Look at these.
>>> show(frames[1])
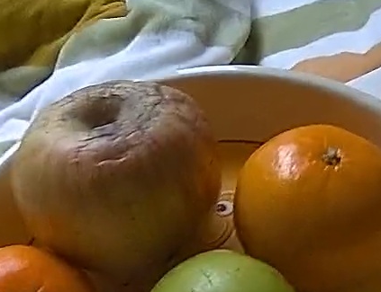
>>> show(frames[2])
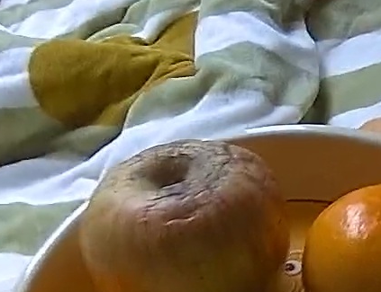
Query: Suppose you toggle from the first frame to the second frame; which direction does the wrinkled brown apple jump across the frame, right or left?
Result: right
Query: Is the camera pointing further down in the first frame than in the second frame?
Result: yes
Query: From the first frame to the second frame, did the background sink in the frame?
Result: yes
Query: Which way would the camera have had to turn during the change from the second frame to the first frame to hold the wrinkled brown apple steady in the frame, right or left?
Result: left
